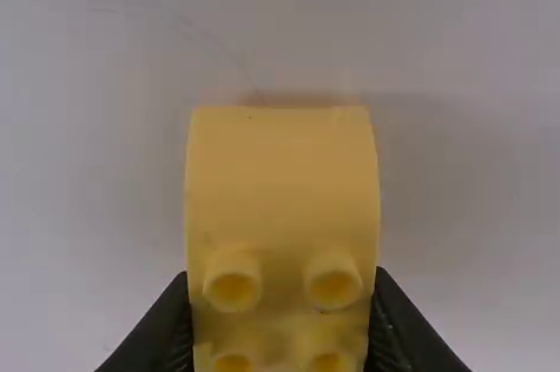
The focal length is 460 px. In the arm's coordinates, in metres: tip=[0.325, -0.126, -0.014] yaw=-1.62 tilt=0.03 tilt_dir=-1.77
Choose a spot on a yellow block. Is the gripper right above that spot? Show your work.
Yellow block: pixel (283, 180)
Spot straight below the gripper: (287, 296)
Offset right in the picture ≈ -0.001 m
Offset up in the picture ≈ 0.031 m
Picture right, in the arm's axes = (cos(yaw), sin(yaw)) = (cos(-1.62), sin(-1.62)) = (-0.049, -0.999)
Picture up, in the arm's axes = (-sin(yaw), cos(yaw)) = (0.999, -0.049)
Move = offset right * picture right + offset up * picture up = -0.001 * (-0.049, -0.999) + 0.031 * (0.999, -0.049) = (0.031, -0.001) m
Goal = tip + move = (0.325, -0.126) + (0.031, -0.001) = (0.356, -0.127) m
Distance to move = sqrt(0.031^2 + (-0.001)^2) = 0.031 m
Lined up (within 0.02 m)? 0.031 >= 0.02, so no
